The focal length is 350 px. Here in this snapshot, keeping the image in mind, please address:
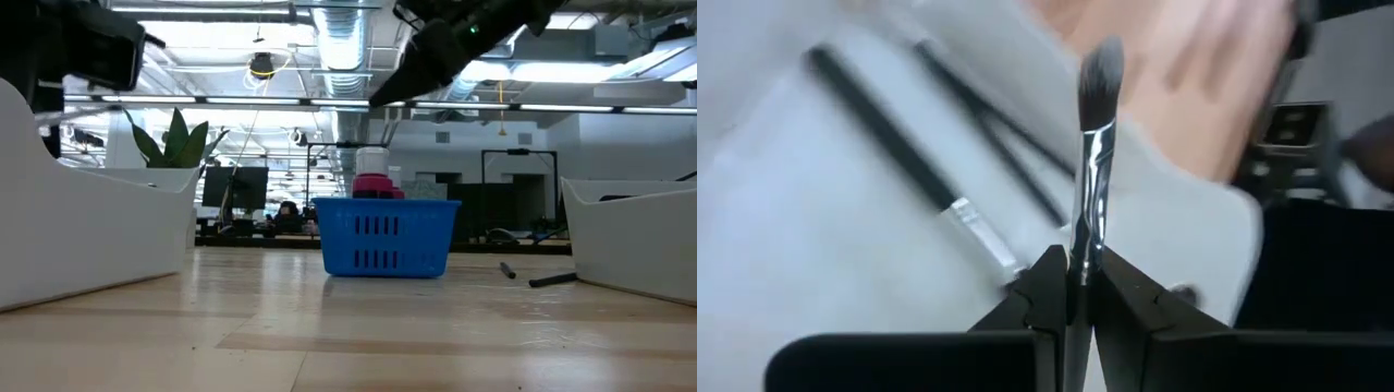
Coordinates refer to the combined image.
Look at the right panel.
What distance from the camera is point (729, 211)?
115 millimetres

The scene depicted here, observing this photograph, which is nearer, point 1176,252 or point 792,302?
point 792,302

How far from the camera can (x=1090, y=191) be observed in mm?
85

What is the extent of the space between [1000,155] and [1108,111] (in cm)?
9.4

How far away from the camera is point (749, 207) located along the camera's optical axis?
0.118 m

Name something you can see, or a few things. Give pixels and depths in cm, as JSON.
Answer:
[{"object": "silver ferrule", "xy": [1081, 245], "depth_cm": 8.8}, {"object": "thin dark-handled brush", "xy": [1091, 141], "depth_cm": 8.4}]

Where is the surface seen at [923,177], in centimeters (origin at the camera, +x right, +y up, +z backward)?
(-5.2, 0.9, -14.7)

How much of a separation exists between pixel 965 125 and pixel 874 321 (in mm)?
91

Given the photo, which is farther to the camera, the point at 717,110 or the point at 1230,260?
the point at 1230,260

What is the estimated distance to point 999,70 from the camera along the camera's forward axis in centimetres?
16.6

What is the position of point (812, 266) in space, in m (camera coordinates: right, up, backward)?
(-0.087, -0.025, -0.129)

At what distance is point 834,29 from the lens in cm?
12.7

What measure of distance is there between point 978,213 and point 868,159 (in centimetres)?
5.2

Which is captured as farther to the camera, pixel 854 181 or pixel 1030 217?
pixel 1030 217

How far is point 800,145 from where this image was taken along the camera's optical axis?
4.90 inches

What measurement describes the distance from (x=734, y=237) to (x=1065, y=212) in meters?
0.140

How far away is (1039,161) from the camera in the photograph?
0.183 m

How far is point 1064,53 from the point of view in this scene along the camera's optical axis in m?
0.186
